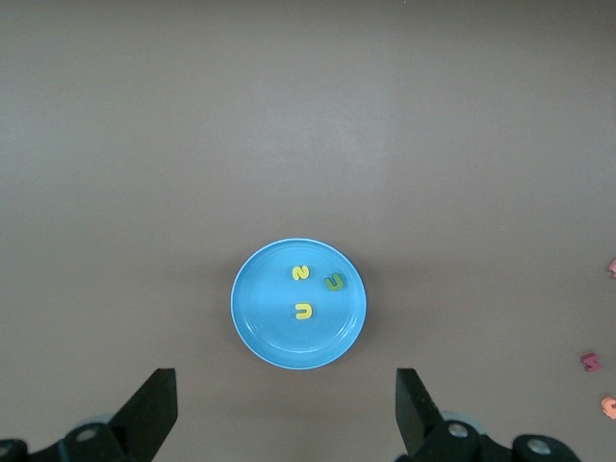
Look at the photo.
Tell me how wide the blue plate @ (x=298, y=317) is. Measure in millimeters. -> 197 mm
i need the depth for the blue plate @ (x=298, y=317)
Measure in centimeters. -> 56.0 cm
